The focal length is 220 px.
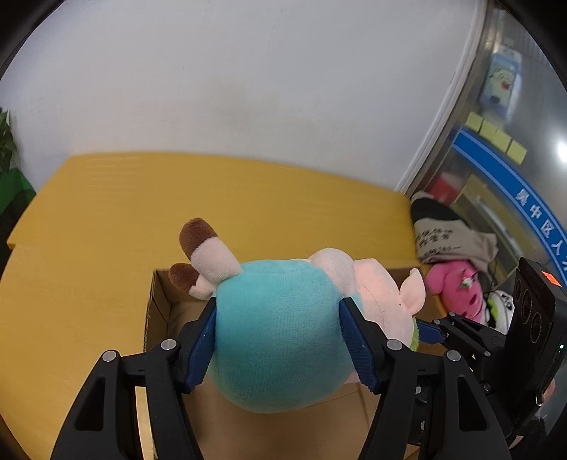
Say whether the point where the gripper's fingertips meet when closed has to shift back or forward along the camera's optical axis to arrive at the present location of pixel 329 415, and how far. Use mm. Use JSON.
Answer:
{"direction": "forward", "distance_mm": 81}

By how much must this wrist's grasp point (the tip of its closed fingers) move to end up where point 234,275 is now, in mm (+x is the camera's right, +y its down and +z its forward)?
(-25, -17, -11)

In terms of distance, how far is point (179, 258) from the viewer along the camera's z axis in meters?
0.322

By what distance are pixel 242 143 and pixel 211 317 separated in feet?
2.008

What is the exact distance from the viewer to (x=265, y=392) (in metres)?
0.100

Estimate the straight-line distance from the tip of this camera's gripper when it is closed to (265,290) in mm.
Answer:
25

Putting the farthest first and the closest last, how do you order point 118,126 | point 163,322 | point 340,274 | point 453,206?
point 453,206, point 118,126, point 163,322, point 340,274

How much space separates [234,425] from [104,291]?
9.96 inches

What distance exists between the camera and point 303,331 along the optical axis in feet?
0.335

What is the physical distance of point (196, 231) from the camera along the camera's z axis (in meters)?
0.125

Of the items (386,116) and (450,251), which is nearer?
(450,251)

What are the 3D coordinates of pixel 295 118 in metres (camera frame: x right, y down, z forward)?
(0.046, -0.377, 0.572)

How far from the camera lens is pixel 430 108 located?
1.883 ft

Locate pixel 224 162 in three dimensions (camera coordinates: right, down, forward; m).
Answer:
(-0.160, -0.235, 0.581)

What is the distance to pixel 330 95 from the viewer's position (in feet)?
1.738

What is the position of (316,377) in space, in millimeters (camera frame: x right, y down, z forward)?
(20, 74, 104)

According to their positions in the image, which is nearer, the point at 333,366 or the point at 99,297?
the point at 333,366

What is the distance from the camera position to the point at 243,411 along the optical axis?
7.63 inches

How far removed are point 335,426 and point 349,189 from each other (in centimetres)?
67.4

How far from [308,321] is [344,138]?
2.306 feet

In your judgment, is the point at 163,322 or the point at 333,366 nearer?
the point at 333,366

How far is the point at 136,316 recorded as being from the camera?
23.4 cm

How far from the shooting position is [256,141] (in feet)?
1.991

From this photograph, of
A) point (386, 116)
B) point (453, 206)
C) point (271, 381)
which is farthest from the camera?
point (453, 206)

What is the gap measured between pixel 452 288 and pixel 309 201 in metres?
0.439

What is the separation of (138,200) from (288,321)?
42.9 cm

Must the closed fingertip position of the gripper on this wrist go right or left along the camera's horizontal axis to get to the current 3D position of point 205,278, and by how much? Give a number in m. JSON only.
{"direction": "left", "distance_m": 0.042}
